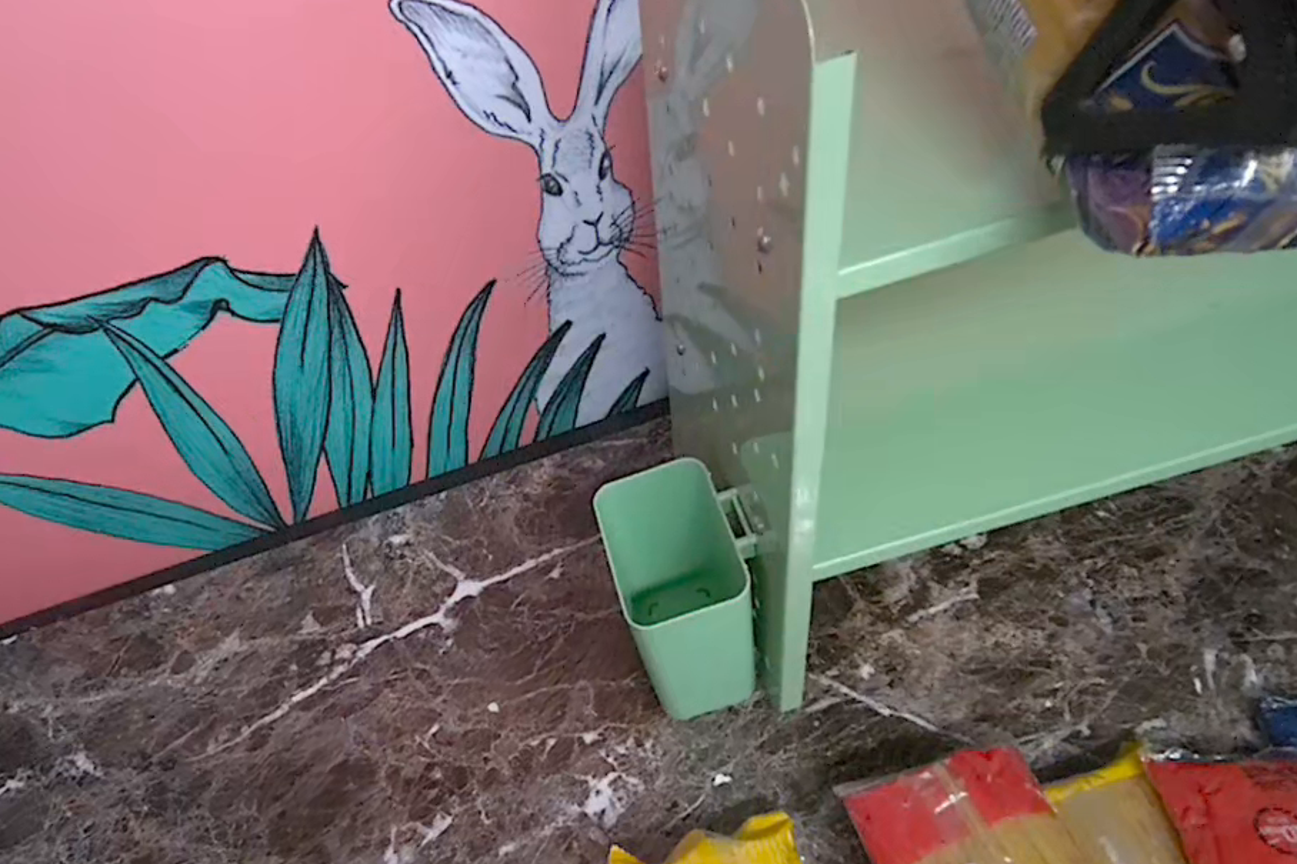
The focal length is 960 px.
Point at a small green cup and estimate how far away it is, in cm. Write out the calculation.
Location: (669, 536)
Opposite edges: (655, 466), (727, 705)
Apparent span = √((727 − 655)² + (705 − 466)²) = 250 px
Real span ≈ 12.5 cm
Distance from the camera = focal length × real span ÷ apparent span = 960 × 12.5 ÷ 250 = 48.0 cm
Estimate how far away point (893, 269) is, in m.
0.317
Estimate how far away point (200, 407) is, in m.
0.623
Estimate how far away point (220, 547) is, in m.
0.703
